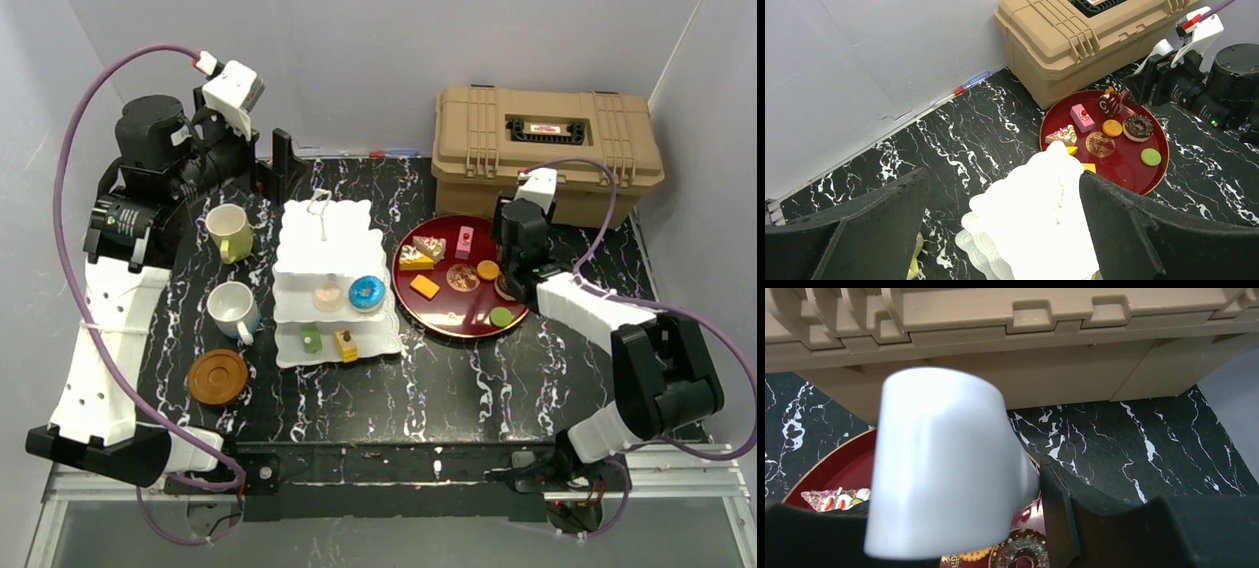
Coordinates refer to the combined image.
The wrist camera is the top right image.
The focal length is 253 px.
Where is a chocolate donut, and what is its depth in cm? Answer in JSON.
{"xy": [1138, 126], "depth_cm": 61.2}
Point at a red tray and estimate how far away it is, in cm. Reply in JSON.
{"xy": [1126, 175], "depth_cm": 58.2}
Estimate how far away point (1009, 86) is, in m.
0.725
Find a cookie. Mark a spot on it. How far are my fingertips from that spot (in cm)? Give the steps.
Where the fingertips would meet: pixel (1003, 172), depth ≈ 14.9 cm
Cookie: pixel (1112, 128), depth ≈ 62.8 cm
Ahead = object depth - fingertip depth = 62.8 - 14.9 = 47.9 cm
Right of the fingertips ≈ 26.5 cm
Down from the fingertips ≈ -5.4 cm
Total distance = √(ahead² + right² + down²) = √(47.9² + 26.5² + (-5.4)²) = 55.0 cm
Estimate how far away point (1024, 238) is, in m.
0.291
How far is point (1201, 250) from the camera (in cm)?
5.6
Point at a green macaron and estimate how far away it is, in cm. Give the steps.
Location: (1150, 156)
Edges: (1141, 152), (1159, 161)
Apparent size = √((1159 - 1141)² + (161 - 152)²) = 20 px
Physical size ≈ 4.7 cm
Depth = focal length · physical size / apparent size = 253 · 4.7 / 20 = 59.5 cm
